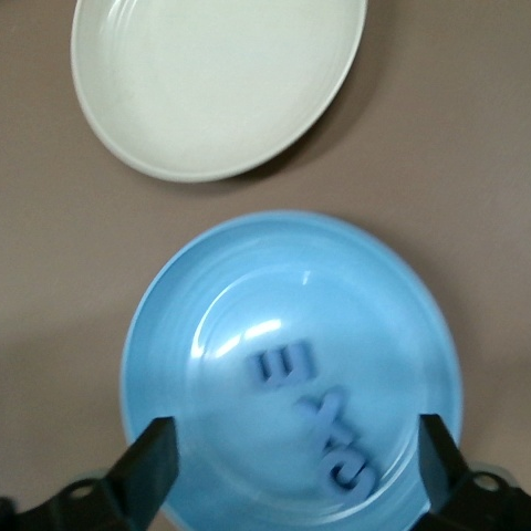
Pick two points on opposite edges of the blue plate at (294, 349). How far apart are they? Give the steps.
Actual span ≈ 19.6 cm
Opposite edges: (123, 371), (458, 371)
Apparent span = 458 - 123 = 335 px
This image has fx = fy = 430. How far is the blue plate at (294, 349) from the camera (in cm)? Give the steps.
Distance = focal length × actual span / apparent span = 430 × 19.6 / 335 = 25.2 cm
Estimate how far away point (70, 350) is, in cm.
30.1
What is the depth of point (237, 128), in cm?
26.4
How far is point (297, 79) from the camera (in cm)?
25.7
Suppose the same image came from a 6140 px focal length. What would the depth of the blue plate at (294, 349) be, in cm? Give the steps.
Distance = focal length × actual span / apparent span = 6140 × 19.6 / 335 = 359.2 cm
